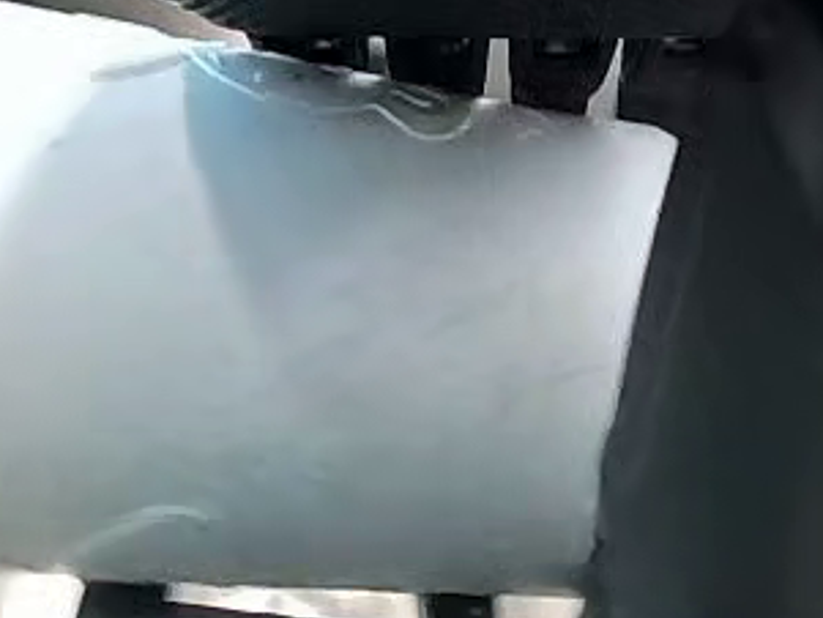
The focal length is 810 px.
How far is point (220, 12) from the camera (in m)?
0.079
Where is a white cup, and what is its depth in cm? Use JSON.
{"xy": [140, 293], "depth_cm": 7.4}
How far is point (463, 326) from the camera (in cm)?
7.8
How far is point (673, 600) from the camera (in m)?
0.068
